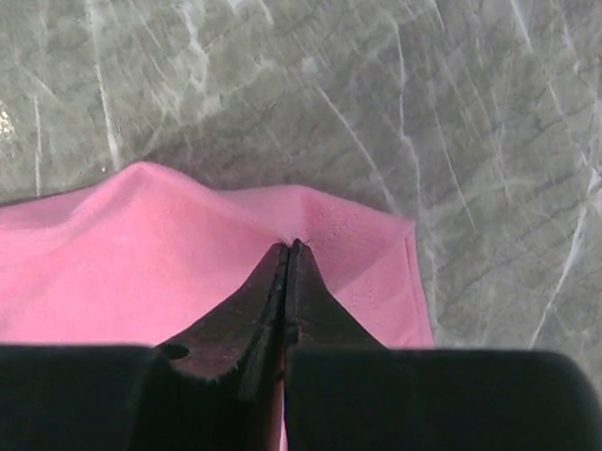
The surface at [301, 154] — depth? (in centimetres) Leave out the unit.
17.0
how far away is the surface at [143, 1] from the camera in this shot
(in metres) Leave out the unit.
0.144
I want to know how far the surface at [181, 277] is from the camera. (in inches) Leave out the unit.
6.8
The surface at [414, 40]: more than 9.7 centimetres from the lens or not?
Yes
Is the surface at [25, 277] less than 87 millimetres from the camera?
No
